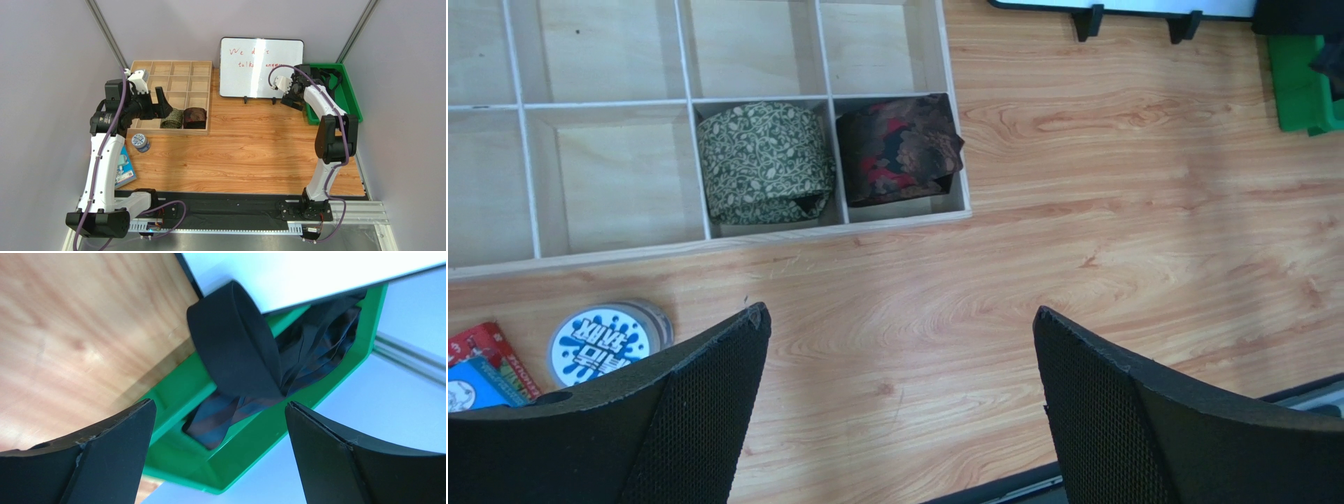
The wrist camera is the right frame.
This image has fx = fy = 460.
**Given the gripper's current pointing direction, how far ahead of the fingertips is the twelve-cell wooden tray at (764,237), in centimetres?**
15.9 centimetres.

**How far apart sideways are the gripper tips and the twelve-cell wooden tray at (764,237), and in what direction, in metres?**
Left 0.110 metres.

